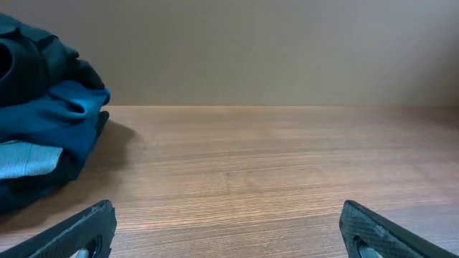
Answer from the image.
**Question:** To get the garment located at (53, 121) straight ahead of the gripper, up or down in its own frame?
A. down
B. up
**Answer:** A

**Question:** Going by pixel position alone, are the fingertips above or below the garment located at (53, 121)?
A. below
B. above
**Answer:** A

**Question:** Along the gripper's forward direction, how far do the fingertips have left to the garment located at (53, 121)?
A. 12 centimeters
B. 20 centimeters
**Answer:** B

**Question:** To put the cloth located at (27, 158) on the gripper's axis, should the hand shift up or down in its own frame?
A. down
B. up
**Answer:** A

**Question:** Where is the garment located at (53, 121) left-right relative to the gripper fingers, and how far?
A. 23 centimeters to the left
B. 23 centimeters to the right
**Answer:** A

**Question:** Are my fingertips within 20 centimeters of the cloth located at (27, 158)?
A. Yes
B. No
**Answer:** B

